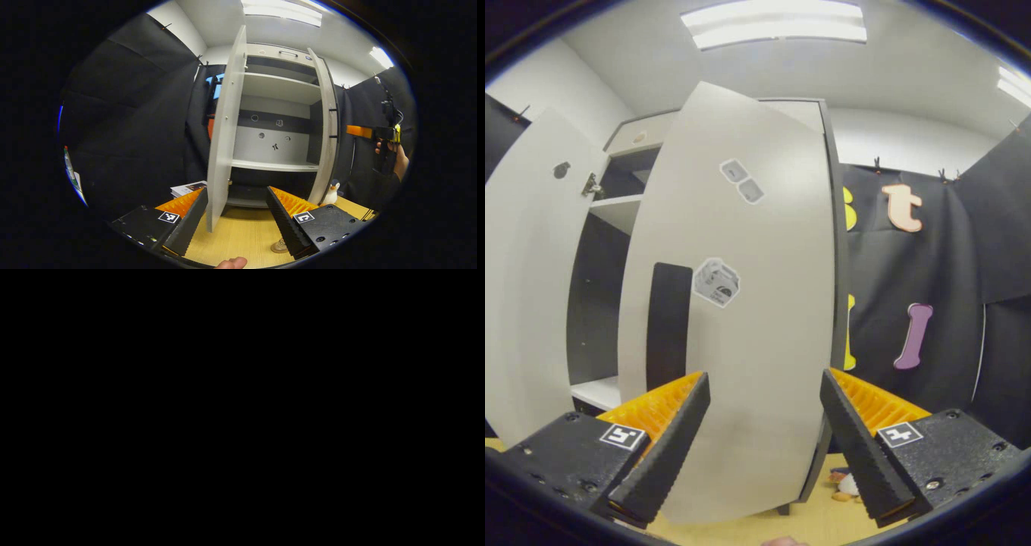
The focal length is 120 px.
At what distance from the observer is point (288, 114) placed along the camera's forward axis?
699 mm

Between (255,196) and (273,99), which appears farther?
(273,99)

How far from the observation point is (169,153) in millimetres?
760

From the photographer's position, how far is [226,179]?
358mm

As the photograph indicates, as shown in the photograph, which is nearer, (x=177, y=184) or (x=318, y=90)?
(x=318, y=90)

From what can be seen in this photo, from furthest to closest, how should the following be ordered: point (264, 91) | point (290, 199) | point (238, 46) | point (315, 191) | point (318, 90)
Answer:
point (264, 91) → point (318, 90) → point (315, 191) → point (238, 46) → point (290, 199)

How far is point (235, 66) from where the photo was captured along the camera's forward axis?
24.4 cm

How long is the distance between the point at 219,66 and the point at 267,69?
0.69 metres

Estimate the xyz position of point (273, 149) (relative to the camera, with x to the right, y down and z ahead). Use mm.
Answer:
(220, 88, 709)

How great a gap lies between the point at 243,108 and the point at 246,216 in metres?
0.70

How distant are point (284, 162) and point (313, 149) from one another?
20.5cm

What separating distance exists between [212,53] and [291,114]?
167.1 centimetres

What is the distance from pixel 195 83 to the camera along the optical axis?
98.5 centimetres

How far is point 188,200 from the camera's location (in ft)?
0.35

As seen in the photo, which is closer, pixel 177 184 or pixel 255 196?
pixel 255 196

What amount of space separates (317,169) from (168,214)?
55.3 centimetres

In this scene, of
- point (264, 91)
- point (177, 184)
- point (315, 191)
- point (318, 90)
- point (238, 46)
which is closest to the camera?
point (238, 46)

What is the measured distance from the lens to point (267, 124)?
2.325 ft

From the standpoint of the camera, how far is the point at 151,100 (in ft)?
1.84

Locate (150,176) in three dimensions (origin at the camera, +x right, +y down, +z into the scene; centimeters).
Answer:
(-56.6, 29.4, 57.4)

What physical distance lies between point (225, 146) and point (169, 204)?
0.621 ft

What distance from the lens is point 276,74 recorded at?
0.63 m

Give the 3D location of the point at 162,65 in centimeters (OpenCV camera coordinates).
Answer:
(-52.3, -55.5, 56.0)
